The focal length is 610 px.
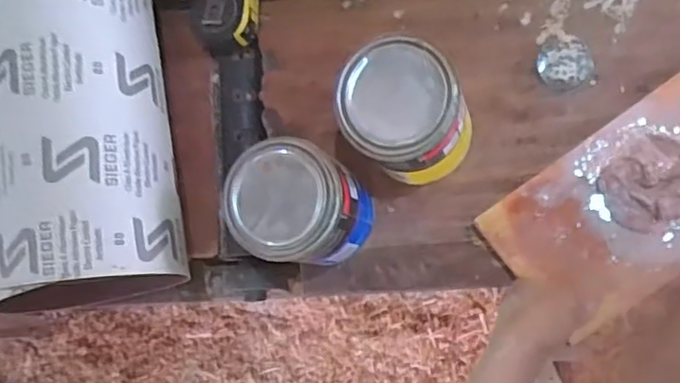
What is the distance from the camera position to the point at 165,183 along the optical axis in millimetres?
622

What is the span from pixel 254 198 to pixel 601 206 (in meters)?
0.314

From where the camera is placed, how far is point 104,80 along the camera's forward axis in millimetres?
600

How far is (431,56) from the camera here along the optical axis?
0.506 metres

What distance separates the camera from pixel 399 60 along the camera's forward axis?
0.512 meters

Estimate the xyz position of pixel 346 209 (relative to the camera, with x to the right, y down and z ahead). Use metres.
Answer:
(0.007, 0.017, 0.534)

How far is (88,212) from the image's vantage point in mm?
569

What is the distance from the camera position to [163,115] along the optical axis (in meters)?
0.647

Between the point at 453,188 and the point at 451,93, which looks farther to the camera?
the point at 453,188

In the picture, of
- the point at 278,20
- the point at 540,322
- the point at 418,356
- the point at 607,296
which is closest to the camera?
the point at 540,322

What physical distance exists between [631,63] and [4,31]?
0.581 m

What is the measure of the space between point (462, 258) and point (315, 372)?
0.747m

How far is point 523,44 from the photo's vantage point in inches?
23.82

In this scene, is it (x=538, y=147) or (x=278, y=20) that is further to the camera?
(x=278, y=20)

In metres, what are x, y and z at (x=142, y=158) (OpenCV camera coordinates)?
(-0.182, -0.028, 0.604)

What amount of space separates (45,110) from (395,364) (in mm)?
834

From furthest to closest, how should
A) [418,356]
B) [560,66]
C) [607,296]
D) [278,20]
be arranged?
[418,356] → [278,20] → [560,66] → [607,296]

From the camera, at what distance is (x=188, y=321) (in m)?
1.364

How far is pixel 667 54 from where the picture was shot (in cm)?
56.8

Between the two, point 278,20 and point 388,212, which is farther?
point 278,20

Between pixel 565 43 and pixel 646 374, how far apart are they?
805 millimetres

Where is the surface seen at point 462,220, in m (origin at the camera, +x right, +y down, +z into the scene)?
(0.125, 0.030, 0.604)

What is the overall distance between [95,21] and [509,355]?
1.572 ft
